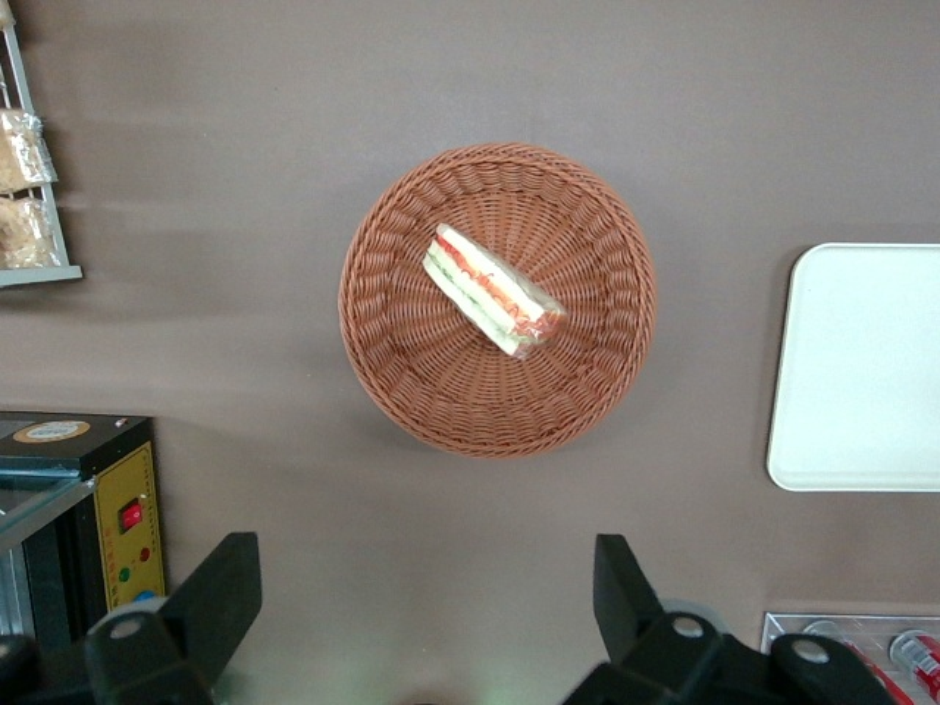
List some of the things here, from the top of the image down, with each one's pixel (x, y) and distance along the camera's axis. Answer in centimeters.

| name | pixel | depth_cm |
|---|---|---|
| clear packaged food | [27, 240] | 53.1 |
| wrapped sandwich | [514, 313] | 46.2 |
| brown wicker basket | [428, 367] | 58.5 |
| white tray | [857, 407] | 60.4 |
| black and yellow machine | [81, 541] | 50.2 |
| clear plastic tray | [873, 635] | 66.1 |

